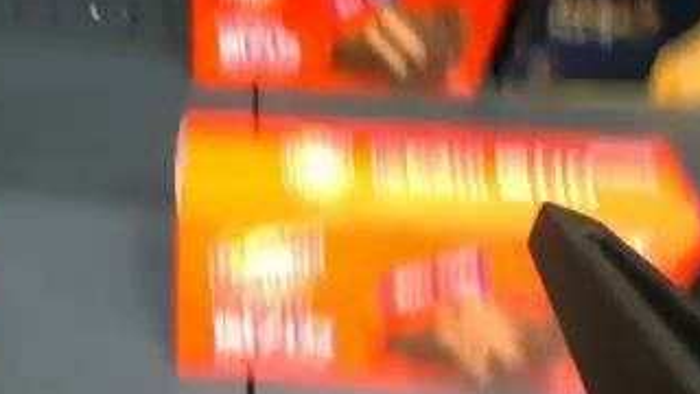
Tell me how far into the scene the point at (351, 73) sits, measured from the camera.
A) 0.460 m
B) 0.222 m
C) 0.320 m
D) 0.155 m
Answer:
A)
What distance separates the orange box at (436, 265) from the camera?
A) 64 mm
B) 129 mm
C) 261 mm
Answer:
C)
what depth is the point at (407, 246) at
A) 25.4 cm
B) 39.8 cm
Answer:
A)
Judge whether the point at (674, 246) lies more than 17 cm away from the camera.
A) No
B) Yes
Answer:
B)
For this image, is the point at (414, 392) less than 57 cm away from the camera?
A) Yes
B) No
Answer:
A)
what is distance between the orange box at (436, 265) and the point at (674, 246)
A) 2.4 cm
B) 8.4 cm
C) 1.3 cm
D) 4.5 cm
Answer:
B)
